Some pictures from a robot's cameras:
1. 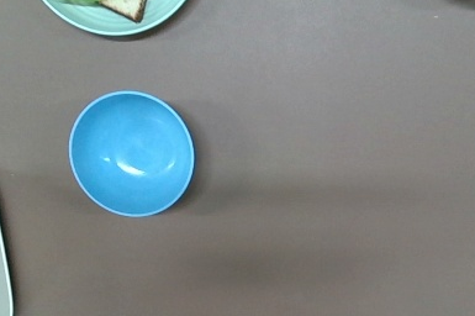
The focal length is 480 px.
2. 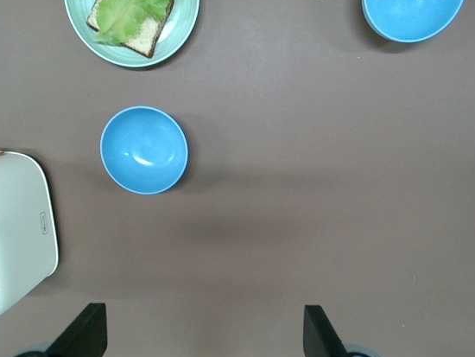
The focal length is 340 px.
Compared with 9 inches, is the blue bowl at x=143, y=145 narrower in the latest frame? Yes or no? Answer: yes
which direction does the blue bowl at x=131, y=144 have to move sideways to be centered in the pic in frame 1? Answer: right
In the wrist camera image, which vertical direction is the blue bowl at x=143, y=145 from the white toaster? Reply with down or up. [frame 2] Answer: up
